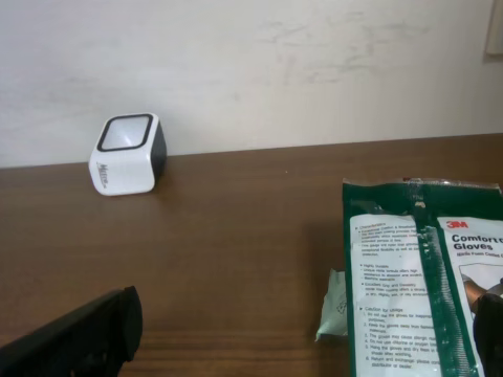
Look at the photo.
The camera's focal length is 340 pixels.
Input: How far must the jaws travel forward to reach the level of the packet located at (435, 247)?
Output: 14.3cm
Input: Is the packet located at (435, 247) left or right of the robot hand?
Output: right
